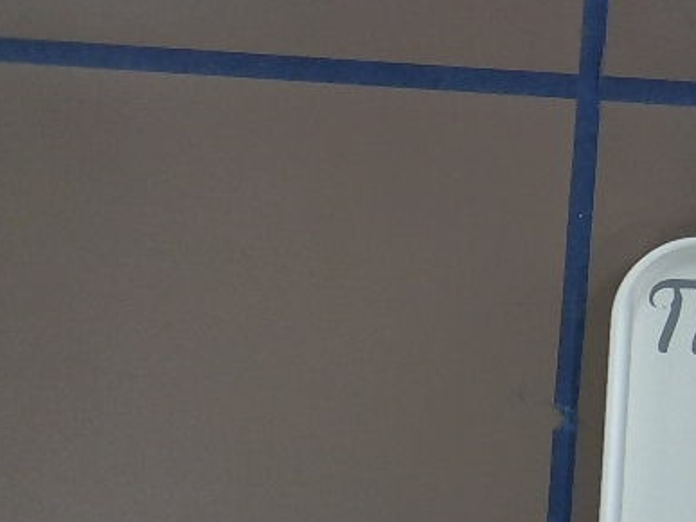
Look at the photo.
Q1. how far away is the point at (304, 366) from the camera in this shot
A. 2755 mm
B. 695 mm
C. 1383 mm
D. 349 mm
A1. D

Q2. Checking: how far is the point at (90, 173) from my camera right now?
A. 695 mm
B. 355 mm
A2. B

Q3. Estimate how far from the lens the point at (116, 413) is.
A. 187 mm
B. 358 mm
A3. B

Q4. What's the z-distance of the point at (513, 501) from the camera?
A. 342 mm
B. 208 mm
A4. A

